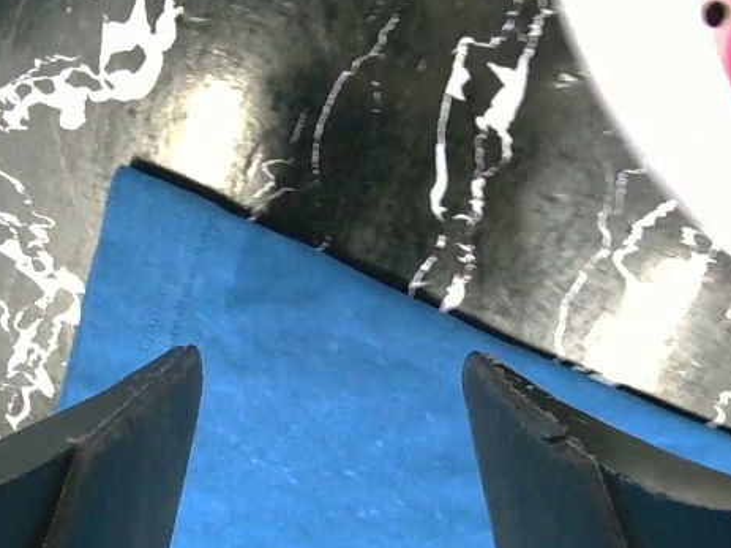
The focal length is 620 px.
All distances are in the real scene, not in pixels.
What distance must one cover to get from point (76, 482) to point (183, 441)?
5.4 centimetres

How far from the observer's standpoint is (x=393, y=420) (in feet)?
0.61

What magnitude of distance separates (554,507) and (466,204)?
0.292 feet

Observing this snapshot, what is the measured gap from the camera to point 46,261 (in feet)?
0.56

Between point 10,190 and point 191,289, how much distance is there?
55 millimetres

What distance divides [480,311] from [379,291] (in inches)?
1.14

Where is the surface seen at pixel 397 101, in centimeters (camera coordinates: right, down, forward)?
(0.8, -4.2, 15.3)

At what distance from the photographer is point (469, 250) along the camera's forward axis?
0.17m

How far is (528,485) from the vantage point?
0.10 meters

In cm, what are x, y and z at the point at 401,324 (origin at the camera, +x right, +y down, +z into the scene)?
(1.0, 1.4, 17.3)

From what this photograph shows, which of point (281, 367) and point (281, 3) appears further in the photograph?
point (281, 367)

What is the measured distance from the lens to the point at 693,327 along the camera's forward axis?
0.570ft

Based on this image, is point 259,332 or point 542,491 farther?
point 259,332

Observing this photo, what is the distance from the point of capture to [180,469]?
12.9 centimetres

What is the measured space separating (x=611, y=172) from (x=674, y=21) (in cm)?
10.0

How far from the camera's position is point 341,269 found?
0.549ft

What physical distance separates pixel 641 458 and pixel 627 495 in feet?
0.06

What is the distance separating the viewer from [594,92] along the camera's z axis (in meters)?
0.15

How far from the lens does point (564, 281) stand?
6.67 inches

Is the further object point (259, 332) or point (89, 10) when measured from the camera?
point (259, 332)

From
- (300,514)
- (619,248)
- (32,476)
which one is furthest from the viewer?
(300,514)

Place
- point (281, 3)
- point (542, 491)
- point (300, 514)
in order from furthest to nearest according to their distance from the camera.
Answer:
point (300, 514)
point (281, 3)
point (542, 491)

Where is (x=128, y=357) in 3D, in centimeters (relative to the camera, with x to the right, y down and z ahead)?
(-7.0, 2.5, 17.7)
